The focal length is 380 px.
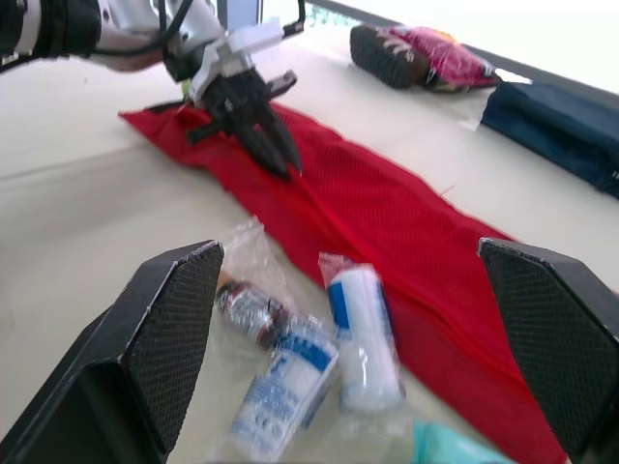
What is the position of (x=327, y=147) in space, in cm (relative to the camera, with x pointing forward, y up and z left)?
(40.1, 8.8, -1.7)

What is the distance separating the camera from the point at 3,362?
0.208m

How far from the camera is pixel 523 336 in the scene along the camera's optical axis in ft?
0.267

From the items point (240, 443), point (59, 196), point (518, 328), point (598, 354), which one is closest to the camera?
point (598, 354)

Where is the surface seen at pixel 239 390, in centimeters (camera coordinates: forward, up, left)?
(21.1, -9.0, 4.1)

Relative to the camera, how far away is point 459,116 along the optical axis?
565 millimetres

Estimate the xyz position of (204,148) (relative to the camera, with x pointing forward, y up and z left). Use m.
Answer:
(0.372, 0.081, 0.105)

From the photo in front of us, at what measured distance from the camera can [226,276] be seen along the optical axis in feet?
0.859

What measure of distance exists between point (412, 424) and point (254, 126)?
0.272m

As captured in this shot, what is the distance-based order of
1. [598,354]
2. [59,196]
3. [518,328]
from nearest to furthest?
[598,354] → [518,328] → [59,196]

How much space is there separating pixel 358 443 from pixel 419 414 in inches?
1.57

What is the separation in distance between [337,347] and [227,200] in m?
0.179

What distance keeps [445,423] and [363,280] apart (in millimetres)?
94

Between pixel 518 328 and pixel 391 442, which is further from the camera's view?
pixel 391 442

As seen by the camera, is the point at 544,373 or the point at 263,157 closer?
the point at 544,373

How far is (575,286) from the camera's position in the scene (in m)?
0.068

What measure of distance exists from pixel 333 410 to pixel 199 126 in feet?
0.953

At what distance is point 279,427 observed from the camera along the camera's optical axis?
0.186 m

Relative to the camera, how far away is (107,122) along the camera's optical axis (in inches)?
16.72

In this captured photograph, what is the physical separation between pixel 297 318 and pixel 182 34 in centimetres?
26.9

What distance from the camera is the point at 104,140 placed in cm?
39.4

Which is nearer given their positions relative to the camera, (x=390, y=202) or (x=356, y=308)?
(x=356, y=308)

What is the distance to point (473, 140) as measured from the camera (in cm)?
50.4
